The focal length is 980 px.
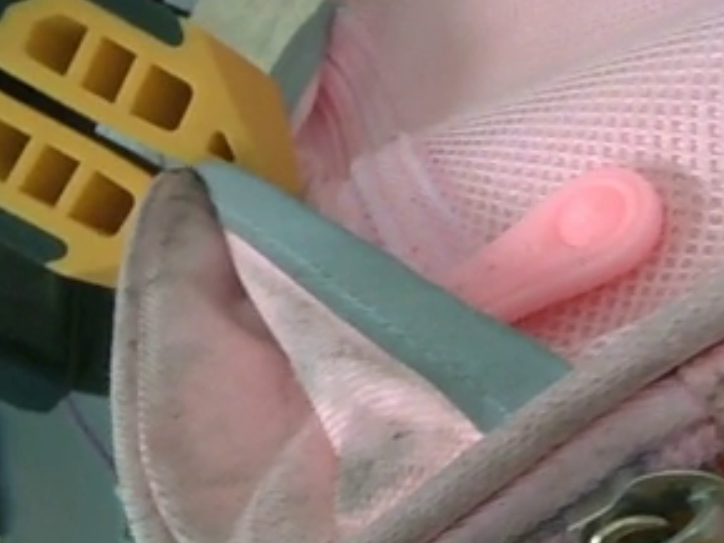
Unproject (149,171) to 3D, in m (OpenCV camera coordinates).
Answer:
(-0.039, -0.018, 0.182)

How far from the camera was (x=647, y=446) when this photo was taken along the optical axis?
7.8cm

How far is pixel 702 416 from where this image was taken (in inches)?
3.02

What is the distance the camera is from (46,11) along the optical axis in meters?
0.183

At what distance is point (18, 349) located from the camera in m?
0.431

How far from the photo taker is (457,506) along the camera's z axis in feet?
0.267

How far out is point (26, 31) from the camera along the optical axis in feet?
0.599

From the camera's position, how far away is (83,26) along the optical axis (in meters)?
0.183

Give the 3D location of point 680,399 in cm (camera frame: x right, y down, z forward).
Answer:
(2.5, 1.0, 7.7)

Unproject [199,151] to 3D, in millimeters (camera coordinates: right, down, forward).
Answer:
(-29, -22, 180)

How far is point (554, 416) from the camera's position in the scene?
0.079 m

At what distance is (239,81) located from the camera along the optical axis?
0.187m
